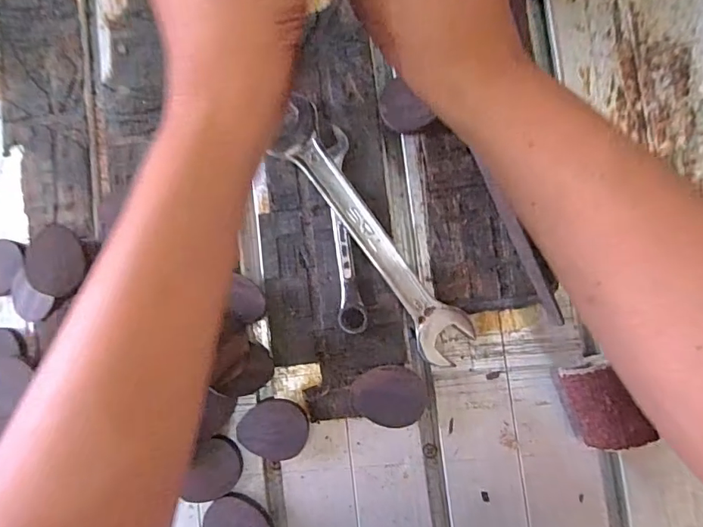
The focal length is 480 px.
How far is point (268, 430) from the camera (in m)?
0.302
